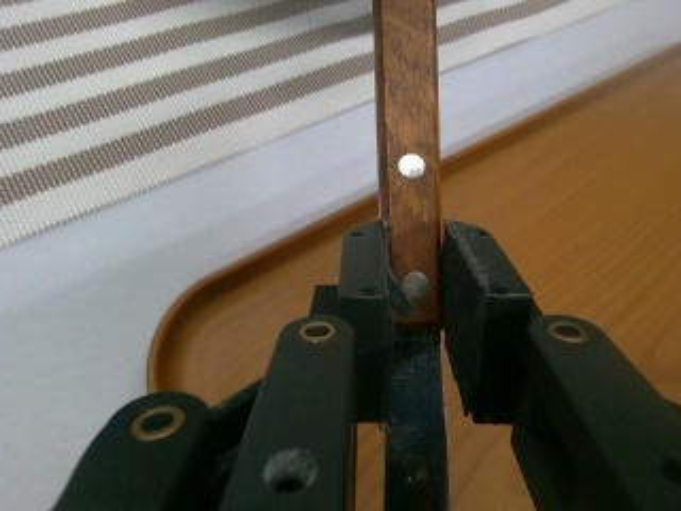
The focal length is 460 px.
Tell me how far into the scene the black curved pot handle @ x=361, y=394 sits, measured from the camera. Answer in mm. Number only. not in frame
Distance of the spot at pixel x=81, y=20 from the lens? Answer in mm. Number only. 206
Find a brown riveted wooden handle and give the pixel. x=405, y=160
